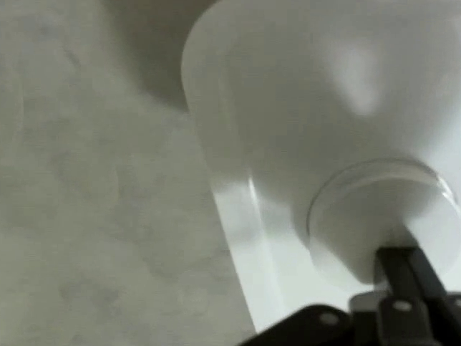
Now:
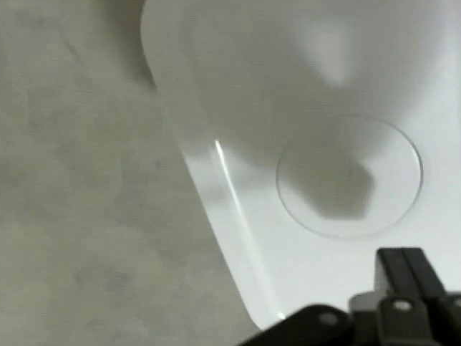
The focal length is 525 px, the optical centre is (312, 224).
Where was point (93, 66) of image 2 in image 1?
[95, 78]
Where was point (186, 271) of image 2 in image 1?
[177, 288]
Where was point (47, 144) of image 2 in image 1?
[40, 155]
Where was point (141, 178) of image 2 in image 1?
[137, 193]
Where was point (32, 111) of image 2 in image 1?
[27, 121]
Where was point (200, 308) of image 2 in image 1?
[189, 326]
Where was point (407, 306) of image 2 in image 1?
on the gripper
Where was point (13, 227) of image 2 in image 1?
out of view
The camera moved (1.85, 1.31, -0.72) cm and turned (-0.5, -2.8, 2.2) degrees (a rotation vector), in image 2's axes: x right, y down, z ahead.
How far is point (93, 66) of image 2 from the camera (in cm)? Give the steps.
In image 1: (95, 78)
Lens distortion: small
Corrected for the turn = (95, 78) rotated by (0.5, 2.8, -2.2) degrees = (119, 84)
Shift in x = 119 - 93 = 26 px
Pixels from centre = 119 - 312 = -193 px
Depth = (focal length · move right - pixels from centre · move ahead) / shift = (525 · 1.85 - (-193) · (-0.72)) / 26 = (971.25 - 138.96) / 26 = 832.29 / 26 = 32.0 cm
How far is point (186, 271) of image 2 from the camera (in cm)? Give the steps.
In image 1: (177, 288)
Lens distortion: small
Corrected for the turn = (177, 288) rotated by (0.5, 2.8, -2.2) degrees = (207, 287)
Shift in x = 207 - 186 = 21 px
Pixels from centre = 207 - 312 = -105 px
Depth = (focal length · move right - pixels from centre · move ahead) / shift = (525 · 1.85 - (-105) · (-0.72)) / 21 = (971.25 - 75.6) / 21 = 895.65 / 21 = 42.6 cm
